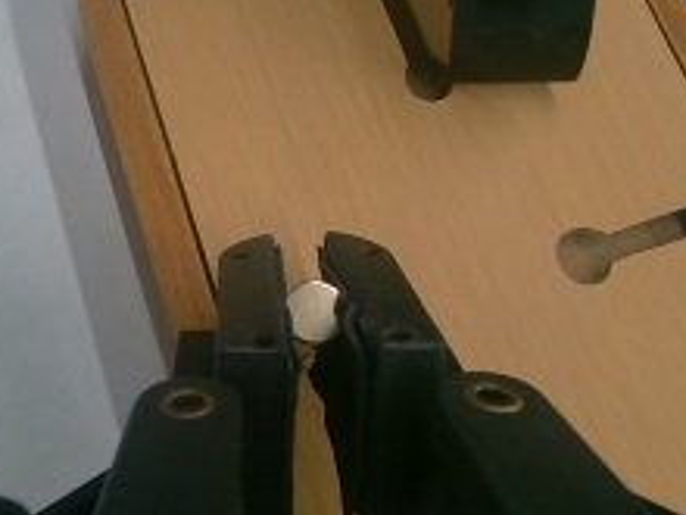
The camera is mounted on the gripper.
the board seen at <516, 338> camera distance: 0.120 meters
range to the spot at pixel <210, 429>: 0.064 meters
estimated depth of the spot at pixel <304, 263>: 0.117 meters
the spot at pixel <647, 354> camera depth: 0.122 meters
